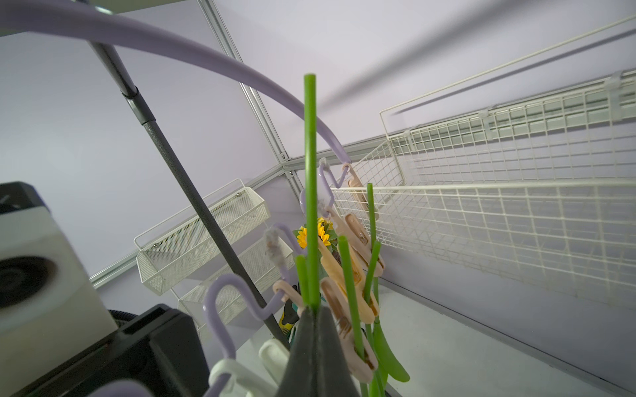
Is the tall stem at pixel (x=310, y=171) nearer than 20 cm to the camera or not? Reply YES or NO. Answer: YES
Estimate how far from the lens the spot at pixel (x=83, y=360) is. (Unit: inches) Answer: 4.1 in
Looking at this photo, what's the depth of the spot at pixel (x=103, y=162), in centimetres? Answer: 57.1 cm
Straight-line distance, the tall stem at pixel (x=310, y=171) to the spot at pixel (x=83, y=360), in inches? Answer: 5.3 in
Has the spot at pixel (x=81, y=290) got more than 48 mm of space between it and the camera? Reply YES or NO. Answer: YES
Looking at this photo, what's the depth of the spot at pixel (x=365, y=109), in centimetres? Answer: 41.5 cm
